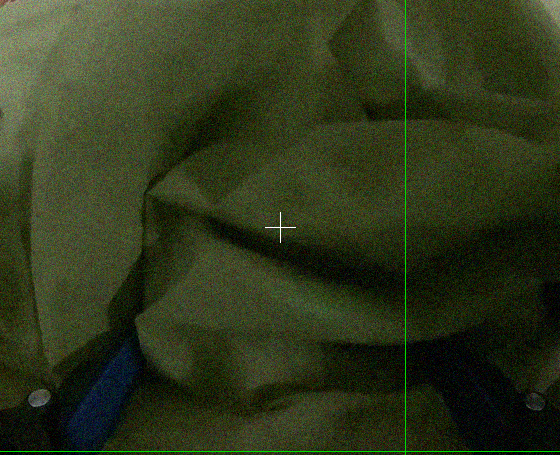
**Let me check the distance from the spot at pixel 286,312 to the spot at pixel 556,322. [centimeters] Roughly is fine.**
10 cm.

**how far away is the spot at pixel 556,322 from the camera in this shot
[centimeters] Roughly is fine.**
9 cm.

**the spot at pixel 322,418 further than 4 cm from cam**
Yes.

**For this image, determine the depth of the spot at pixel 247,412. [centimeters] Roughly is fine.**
8 cm.

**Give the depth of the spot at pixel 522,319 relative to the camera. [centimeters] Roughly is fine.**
9 cm.

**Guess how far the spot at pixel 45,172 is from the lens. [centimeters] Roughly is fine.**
9 cm.

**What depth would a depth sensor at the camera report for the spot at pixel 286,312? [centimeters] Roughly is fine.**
9 cm.

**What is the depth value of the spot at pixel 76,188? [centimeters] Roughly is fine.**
9 cm.

